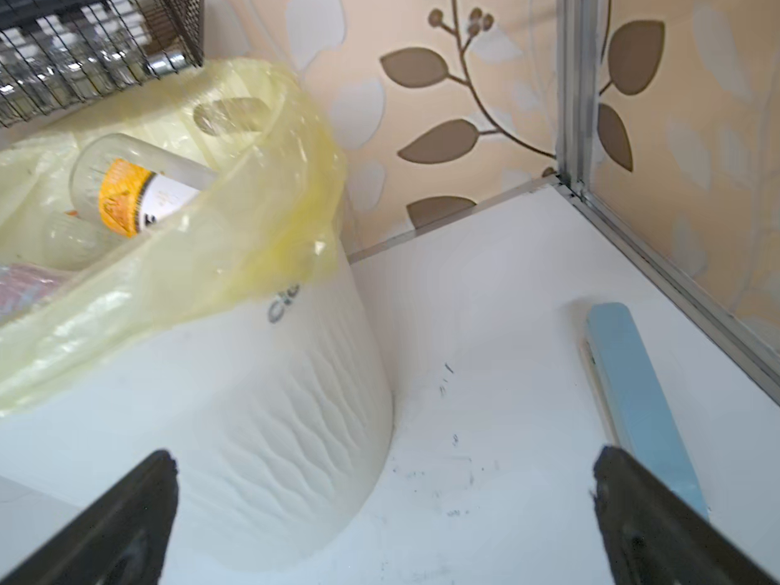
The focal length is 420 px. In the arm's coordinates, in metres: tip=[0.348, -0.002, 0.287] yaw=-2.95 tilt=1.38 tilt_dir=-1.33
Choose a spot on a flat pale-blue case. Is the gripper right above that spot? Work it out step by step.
Flat pale-blue case: pixel (634, 402)
Where the gripper would land: below the image
Gap right in the image ≈ 0.130 m
Gap up in the image ≈ 0.122 m
Image right, in the arm's axes = (cos(yaw), sin(yaw)) = (cos(-2.95), sin(-2.95)) = (-0.982, -0.190)
Image up, in the arm's axes = (-sin(yaw), cos(yaw)) = (0.190, -0.982)
Move = gap right × image right + gap up × image up = 0.130 × (-0.982, -0.190) + 0.122 × (0.190, -0.982) = (-0.104, -0.145) m
New position = tip + move = (0.348, -0.002) + (-0.104, -0.145) = (0.244, -0.147) m
Distance to move = √((-0.104)² + (-0.145)²) = 0.178 m
Lined up (within 0.02 m)? 0.178 ≥ 0.02, so no
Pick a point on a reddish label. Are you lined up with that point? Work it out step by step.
Reddish label: pixel (28, 286)
Where the gripper would land: below the image
Gap right in the image ≈ -0.208 m
Gap up in the image ≈ 0.126 m
Image right, in the arm's axes = (cos(yaw), sin(yaw)) = (cos(-2.95), sin(-2.95)) = (-0.982, -0.190)
Image up, in the arm's axes = (-sin(yaw), cos(yaw)) = (0.190, -0.982)
Move = gap right × image right + gap up × image up = -0.208 × (-0.982, -0.190) + 0.126 × (0.190, -0.982) = (0.228, -0.084) m
New position = tip + move = (0.348, -0.002) + (0.228, -0.084) = (0.576, -0.086) m
Distance to move = √(0.228² + (-0.084)²) = 0.243 m
Lined up (within 0.02 m)? 0.243 ≥ 0.02, so no
